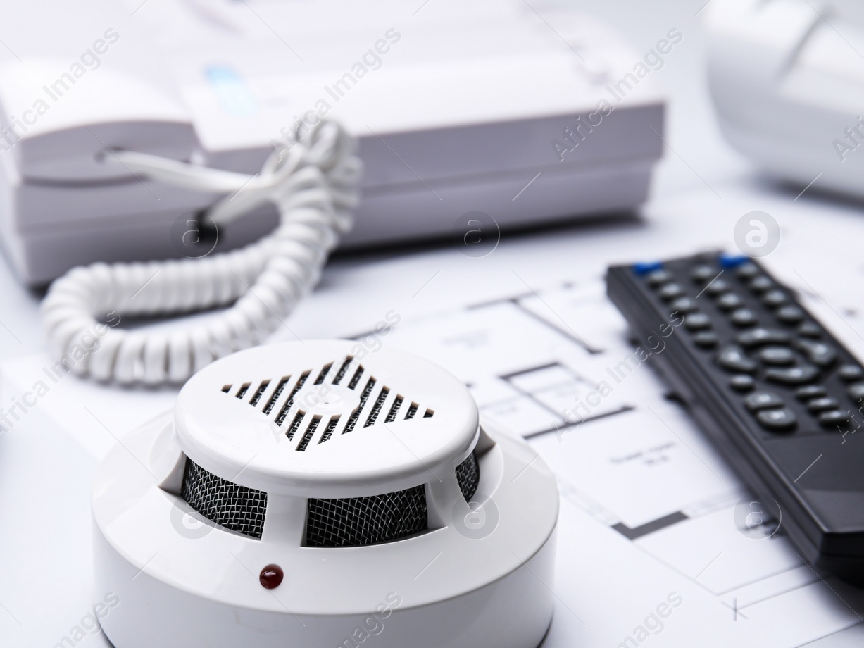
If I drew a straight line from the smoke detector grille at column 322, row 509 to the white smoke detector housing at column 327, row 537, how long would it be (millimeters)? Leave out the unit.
6

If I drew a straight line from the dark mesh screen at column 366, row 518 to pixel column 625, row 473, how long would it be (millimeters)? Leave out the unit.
110

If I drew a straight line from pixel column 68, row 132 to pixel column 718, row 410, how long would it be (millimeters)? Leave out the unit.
210

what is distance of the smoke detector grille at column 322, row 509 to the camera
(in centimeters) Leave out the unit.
32.4

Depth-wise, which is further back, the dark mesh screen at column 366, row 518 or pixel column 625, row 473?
pixel column 625, row 473

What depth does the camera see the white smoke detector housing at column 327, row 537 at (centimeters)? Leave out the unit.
32.5

